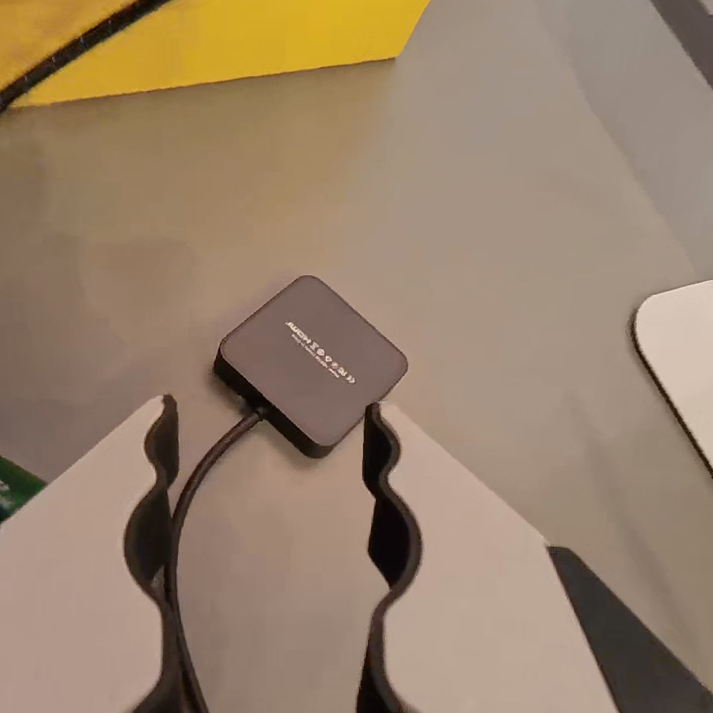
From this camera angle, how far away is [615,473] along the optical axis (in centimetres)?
30.4

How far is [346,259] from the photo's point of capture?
0.315m

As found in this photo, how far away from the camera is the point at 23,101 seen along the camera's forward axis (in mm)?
293

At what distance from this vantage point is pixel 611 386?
0.331 m

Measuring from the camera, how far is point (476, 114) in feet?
1.319

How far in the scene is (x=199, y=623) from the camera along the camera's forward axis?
0.679ft

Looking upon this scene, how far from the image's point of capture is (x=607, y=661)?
0.075 meters

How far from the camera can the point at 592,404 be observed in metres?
0.320
